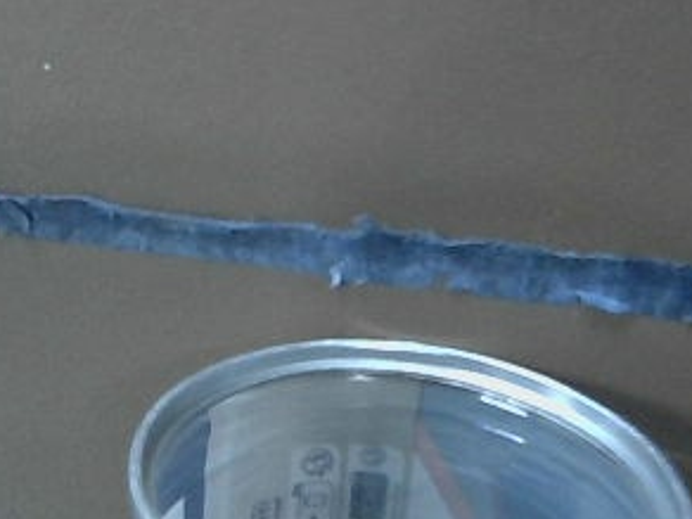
how far is it the spot at (x=574, y=321) to the spot at (x=84, y=503)
Report lengths in metres.
My estimate is 0.096 metres.
how far is it the spot at (x=465, y=287) to the spot at (x=425, y=285)
Report lengths in metres.
My estimate is 0.007 metres.
how far is it the spot at (x=148, y=380) to the spot at (x=295, y=292)
Report lengths in metres.
My estimate is 0.032 metres.
Range to the spot at (x=425, y=285) (metres)?
0.183 metres.
